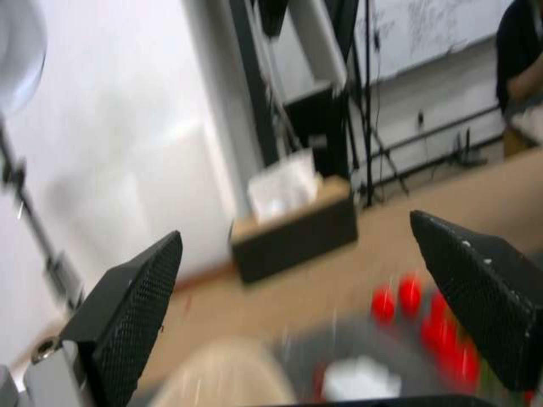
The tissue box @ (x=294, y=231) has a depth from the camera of 51.6 centimetres.
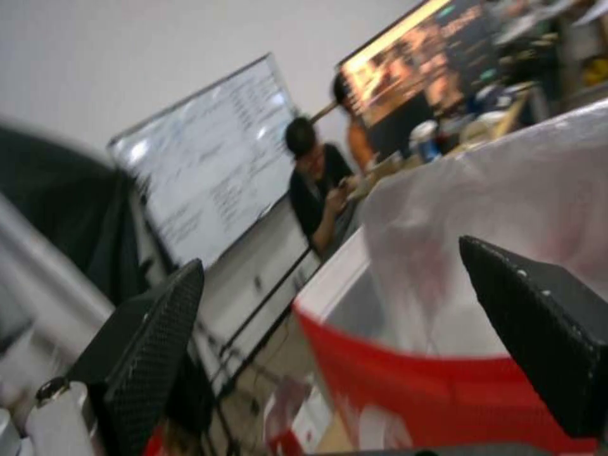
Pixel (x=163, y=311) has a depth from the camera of 8.9 centimetres.
